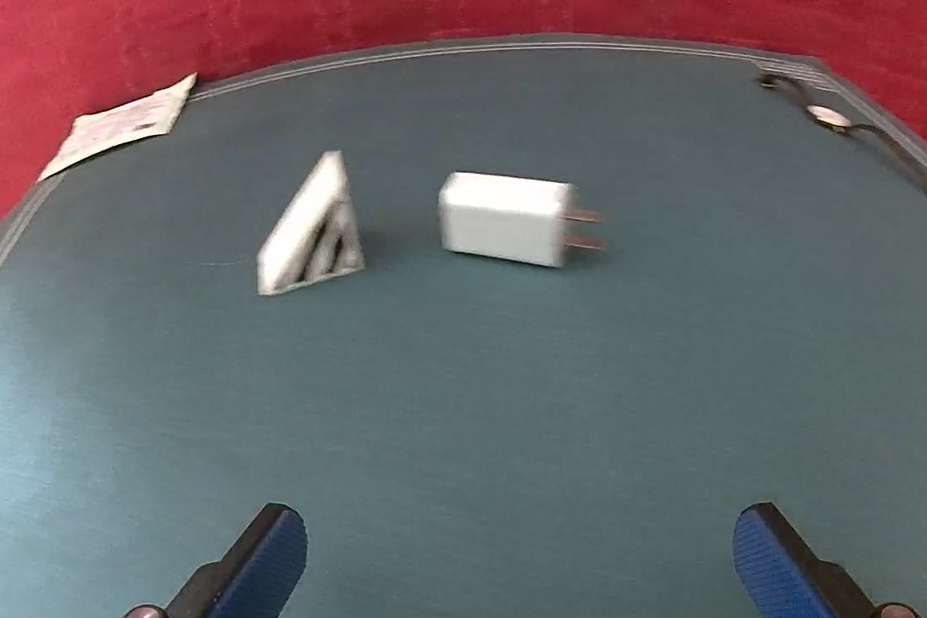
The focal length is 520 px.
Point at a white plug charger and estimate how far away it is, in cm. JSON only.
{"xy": [507, 219], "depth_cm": 18.2}
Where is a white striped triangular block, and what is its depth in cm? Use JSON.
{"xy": [313, 234], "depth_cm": 17.7}
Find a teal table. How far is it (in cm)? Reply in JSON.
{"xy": [521, 423], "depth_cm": 15.6}
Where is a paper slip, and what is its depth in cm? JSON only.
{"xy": [119, 133], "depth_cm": 30.5}
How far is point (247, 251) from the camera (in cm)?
20.9
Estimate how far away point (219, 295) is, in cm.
19.1
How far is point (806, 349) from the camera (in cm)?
17.6
